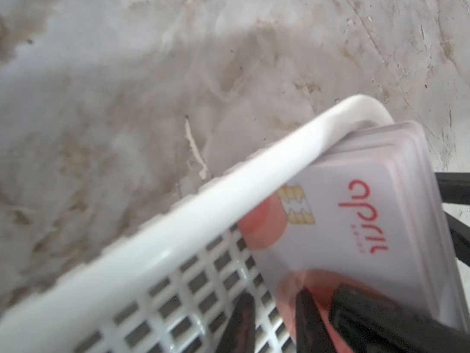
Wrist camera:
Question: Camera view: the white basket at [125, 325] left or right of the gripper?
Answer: From what I can see, left.

